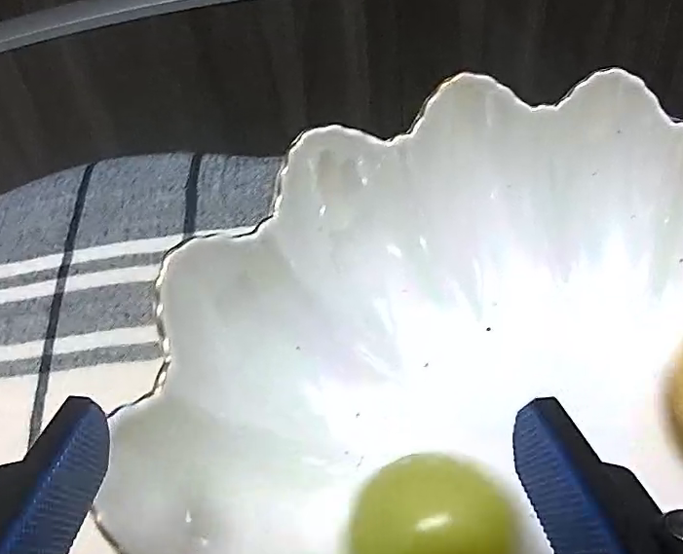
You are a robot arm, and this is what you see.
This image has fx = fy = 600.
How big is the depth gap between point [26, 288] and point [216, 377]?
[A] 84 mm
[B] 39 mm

[A]

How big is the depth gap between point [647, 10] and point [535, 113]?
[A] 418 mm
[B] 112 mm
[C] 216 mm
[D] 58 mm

[A]

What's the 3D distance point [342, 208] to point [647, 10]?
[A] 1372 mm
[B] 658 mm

[B]

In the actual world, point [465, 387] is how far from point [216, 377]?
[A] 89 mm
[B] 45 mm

[A]

